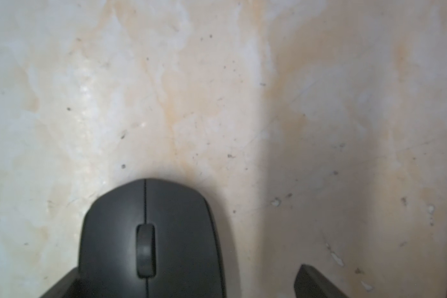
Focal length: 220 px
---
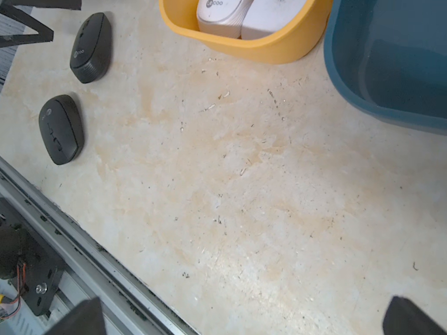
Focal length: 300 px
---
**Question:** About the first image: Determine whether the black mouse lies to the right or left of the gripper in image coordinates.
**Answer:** left

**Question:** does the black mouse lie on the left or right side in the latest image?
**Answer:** left

